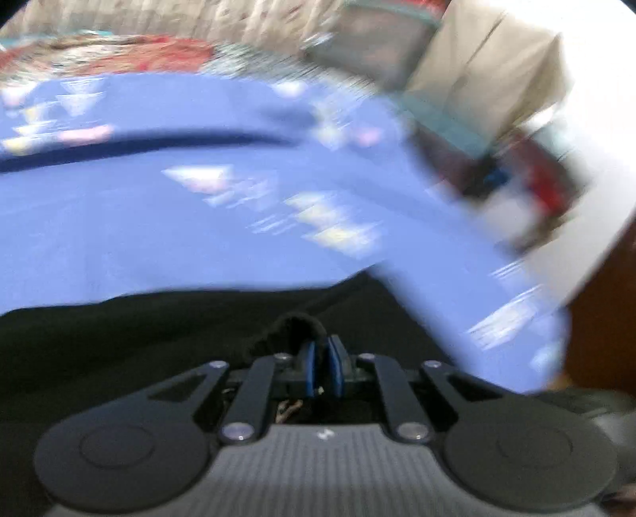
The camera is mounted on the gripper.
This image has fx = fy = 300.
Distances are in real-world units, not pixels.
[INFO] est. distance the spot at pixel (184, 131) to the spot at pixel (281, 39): 106.6 cm.
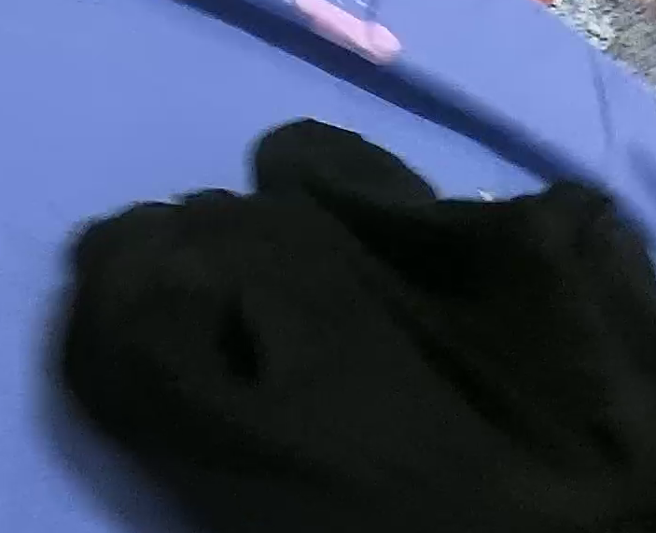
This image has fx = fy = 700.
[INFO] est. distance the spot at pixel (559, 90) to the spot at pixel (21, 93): 47.2 cm.
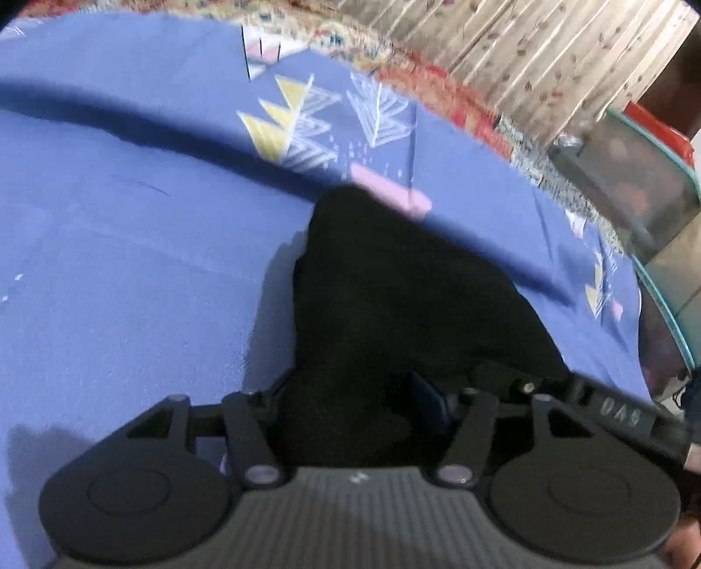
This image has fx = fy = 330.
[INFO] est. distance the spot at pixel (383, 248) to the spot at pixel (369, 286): 3.3 cm.
